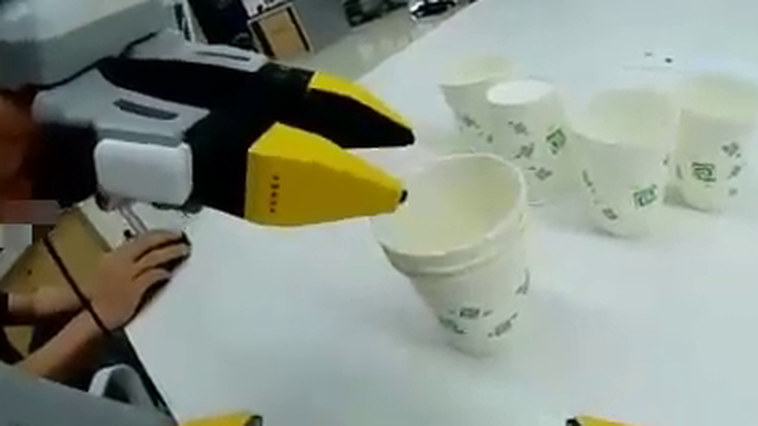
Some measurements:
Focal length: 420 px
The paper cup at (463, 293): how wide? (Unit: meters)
0.063
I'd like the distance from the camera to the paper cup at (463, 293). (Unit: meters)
0.196
